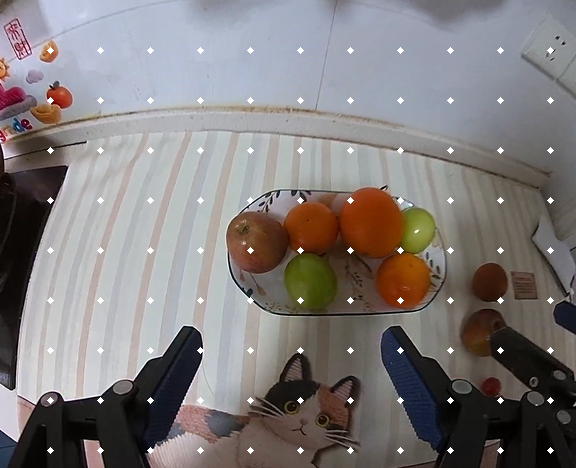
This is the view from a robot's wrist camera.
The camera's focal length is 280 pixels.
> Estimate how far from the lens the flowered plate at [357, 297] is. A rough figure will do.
32 cm
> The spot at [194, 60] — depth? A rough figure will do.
32 cm
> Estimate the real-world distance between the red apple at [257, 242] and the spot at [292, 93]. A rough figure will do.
24 cm
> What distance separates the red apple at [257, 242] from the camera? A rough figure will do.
27 cm
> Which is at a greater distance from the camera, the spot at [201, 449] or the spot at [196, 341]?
the spot at [201, 449]
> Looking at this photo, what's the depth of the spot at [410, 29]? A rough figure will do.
25 cm
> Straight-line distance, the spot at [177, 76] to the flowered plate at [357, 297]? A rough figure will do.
39 cm
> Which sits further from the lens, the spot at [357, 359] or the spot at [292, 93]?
the spot at [292, 93]
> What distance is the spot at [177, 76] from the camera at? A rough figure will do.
34 cm
